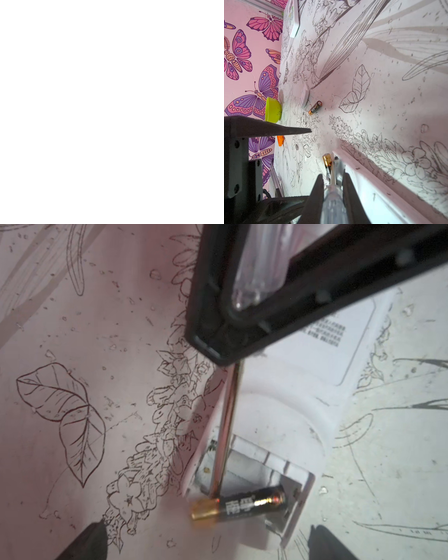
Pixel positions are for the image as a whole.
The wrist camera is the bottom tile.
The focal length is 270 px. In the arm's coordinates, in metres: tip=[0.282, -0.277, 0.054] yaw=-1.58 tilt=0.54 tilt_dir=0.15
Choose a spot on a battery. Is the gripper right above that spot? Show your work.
Battery: at (239, 506)
Where the gripper would land: (209, 512)
Error right in the picture ≈ 0.014 m
Error up in the picture ≈ 0.004 m
Picture right, in the arm's axes = (cos(yaw), sin(yaw)) = (cos(-1.58), sin(-1.58)) = (-0.009, -1.000)
Picture up, in the arm's axes = (-sin(yaw), cos(yaw)) = (1.000, -0.009)
Move = error right × picture right + error up × picture up = 0.014 × (-0.009, -1.000) + 0.004 × (1.000, -0.009) = (0.004, -0.014) m
Target = tip + move = (0.282, -0.277) + (0.004, -0.014) = (0.286, -0.291) m
Distance to move = √(0.004² + (-0.014)²) = 0.015 m
Lined up (within 0.02 m)? 0.015 < 0.02, so yes
